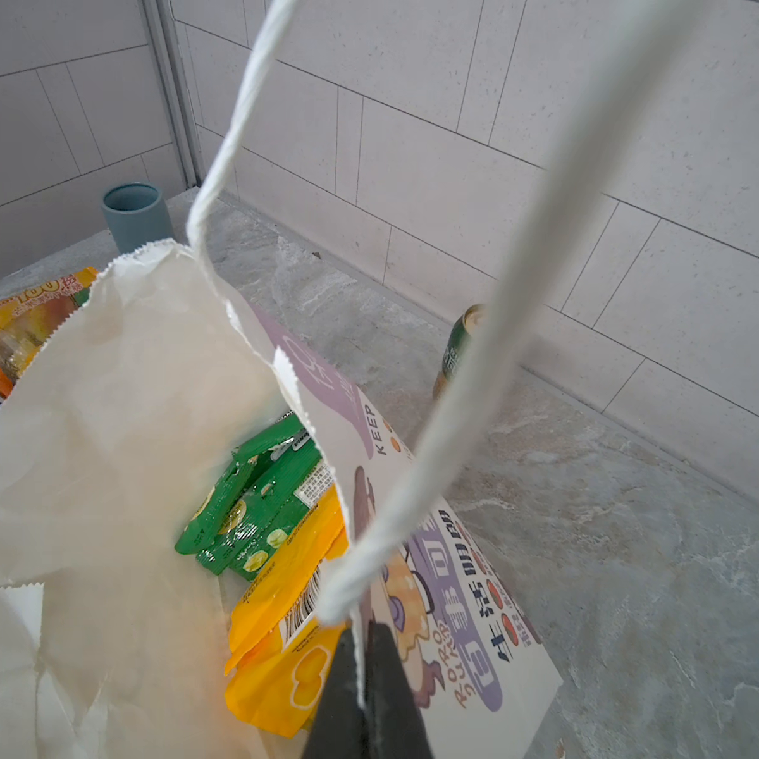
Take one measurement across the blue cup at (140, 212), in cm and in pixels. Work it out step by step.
True size ~ 7.4 cm
Edge pixels: (107, 224), (165, 205)
Size in the image = sqrt((165 - 107)**2 + (224 - 205)**2) = 61 px
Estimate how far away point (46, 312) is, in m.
0.437
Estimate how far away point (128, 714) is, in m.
0.208
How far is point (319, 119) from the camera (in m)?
0.536
